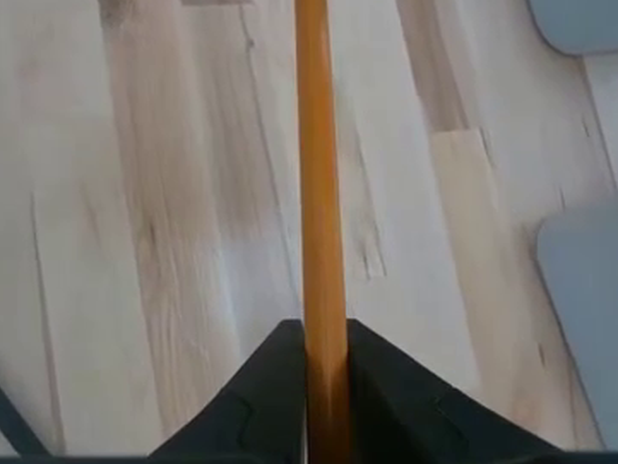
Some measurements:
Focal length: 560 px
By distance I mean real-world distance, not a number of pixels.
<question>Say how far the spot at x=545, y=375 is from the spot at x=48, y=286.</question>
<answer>approximately 10.9 inches</answer>
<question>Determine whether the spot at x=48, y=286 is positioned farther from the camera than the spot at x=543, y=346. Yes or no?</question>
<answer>no</answer>
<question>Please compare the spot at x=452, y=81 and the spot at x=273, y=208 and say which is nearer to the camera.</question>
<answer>the spot at x=273, y=208</answer>
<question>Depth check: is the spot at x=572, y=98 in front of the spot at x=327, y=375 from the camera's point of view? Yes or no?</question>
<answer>no</answer>
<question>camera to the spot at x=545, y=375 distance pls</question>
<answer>approximately 13.0 inches</answer>
